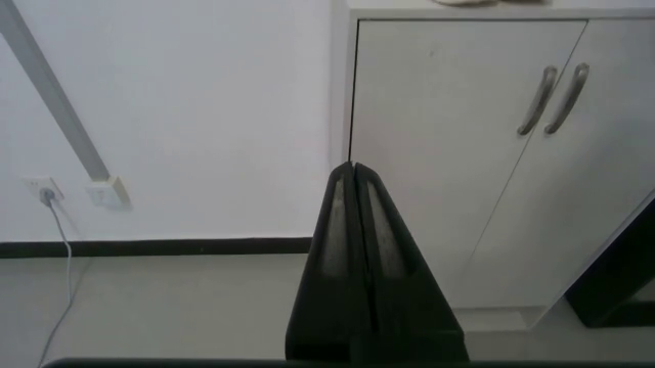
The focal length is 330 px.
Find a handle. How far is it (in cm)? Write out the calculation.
Position in the image: (537, 106)
Edges: (524, 134), (554, 67)
Size in the image = sqrt((554 - 524)^2 + (134 - 67)^2) = 73 px
Physical size: about 7.3 cm
Distance = focal length * physical size / size in the image = 330 * 7.3 / 73 = 33.0 cm
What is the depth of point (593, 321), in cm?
72.2
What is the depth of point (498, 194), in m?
0.44
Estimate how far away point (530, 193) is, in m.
0.44
